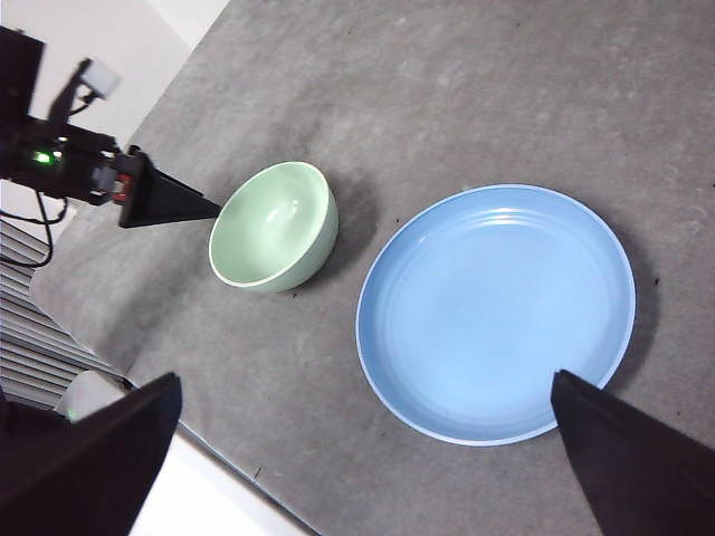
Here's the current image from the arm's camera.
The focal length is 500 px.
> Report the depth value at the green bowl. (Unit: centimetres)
53.7 centimeters
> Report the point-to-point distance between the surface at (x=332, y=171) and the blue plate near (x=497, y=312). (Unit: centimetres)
25.5 centimeters
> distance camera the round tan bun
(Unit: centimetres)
not visible
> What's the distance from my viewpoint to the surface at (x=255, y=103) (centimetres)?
67.7 centimeters
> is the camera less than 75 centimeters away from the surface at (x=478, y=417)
yes
